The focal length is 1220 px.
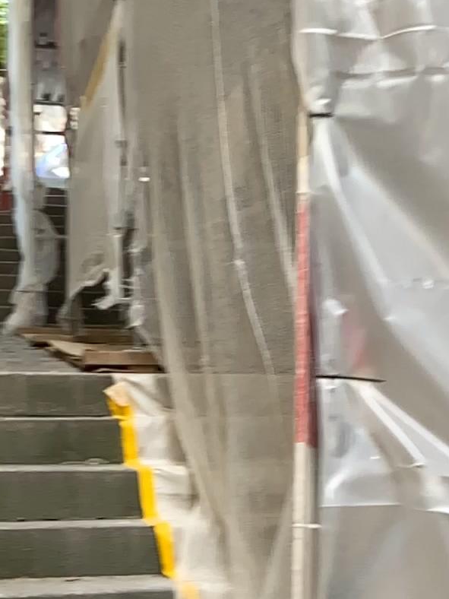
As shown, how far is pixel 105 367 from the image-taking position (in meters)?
4.84

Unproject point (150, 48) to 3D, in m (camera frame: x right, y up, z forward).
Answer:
(-0.25, 0.88, 4.49)

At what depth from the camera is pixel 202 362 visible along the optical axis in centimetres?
361

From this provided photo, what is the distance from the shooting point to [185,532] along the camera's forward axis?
3716 millimetres

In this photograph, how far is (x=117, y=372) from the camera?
478cm

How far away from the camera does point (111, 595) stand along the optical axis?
11.4 feet

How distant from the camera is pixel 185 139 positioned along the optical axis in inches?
152

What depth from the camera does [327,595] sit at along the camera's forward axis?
7.88 feet

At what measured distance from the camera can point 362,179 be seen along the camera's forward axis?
8.21ft

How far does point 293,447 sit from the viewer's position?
8.35 ft
